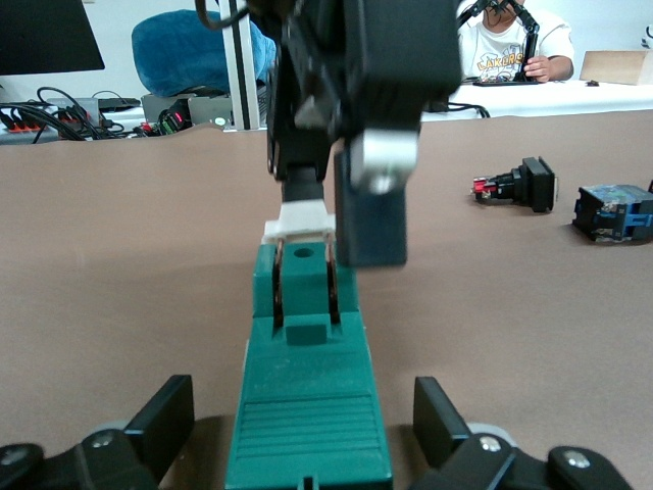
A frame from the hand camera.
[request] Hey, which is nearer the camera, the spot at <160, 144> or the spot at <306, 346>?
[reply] The spot at <306, 346>.
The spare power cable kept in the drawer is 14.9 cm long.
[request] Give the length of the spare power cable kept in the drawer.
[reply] 14.9 cm
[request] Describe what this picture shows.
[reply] A robot gripper's view of a brown-covered table with a teal ridged plastic part in front of a dark mechanical arm, small black components at the right, and a person and electronics in the background.
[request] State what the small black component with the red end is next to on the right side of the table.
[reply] It is next to a black and blue block-shaped component.
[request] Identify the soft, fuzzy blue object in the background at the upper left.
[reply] A plush cushion or pillow
